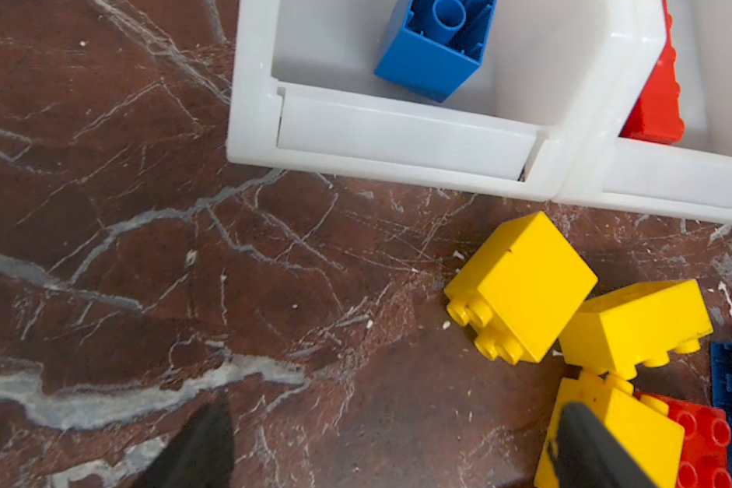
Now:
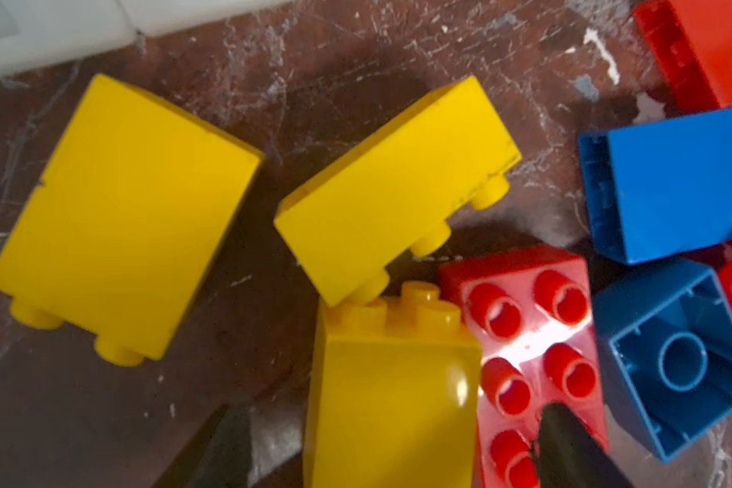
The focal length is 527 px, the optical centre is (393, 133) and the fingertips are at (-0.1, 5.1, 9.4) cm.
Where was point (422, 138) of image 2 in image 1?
[668, 301]
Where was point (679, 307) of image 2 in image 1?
out of view
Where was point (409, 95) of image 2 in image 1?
[628, 279]
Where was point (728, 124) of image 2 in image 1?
out of view
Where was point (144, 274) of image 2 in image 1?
[542, 314]
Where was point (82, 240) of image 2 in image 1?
[522, 286]
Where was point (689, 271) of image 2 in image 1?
out of view
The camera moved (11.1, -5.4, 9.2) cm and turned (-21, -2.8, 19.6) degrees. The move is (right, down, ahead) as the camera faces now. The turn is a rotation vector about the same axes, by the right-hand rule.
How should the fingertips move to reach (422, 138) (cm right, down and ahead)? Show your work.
Match in image 1: (668, 301)
Lens distortion: small
Without the rotation = (668, 301) rotated by (21, 2.8, -19.6) degrees = (705, 1)
Shift in x = 705 − 422 = 283 px
Pixels from centre = 705 − 393 = 312 px
Depth = (focal length × move right − pixels from centre × move ahead) ÷ shift = (527 × 11.1 − 312 × 9.2) ÷ 283 = (5849.7 − 2870.4) ÷ 283 = 2979.3 ÷ 283 = 10.5 cm
Right of the camera = (x − centre x) × depth ÷ focal length = (422 − 393) × 10.5 ÷ 527 = 0.6 cm
Down from the camera = (y − centre y) × depth ÷ focal length = (138 − 133) × 10.5 ÷ 527 = 0.1 cm
From the fingertips = (right, down, depth) − fingertips = (0.6, 0.1, 10.5) − (-0.1, 5.1, 9.4) = (0.7, -5.0, 1.1) cm
Between the fingers? no
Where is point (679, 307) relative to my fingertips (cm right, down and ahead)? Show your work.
Match in image 1: out of view, so can't triangulate
Estimated depth ≈ 13.7 cm
Right of the camera ≈ 7.5 cm
Down from the camera ≈ 4.3 cm
From the fingertips = (right, down, depth) − fingertips = (7.5, 4.3, 13.7) − (-0.1, 5.1, 9.4) = (7.6, -0.8, 4.3) cm
Between the fingers? no
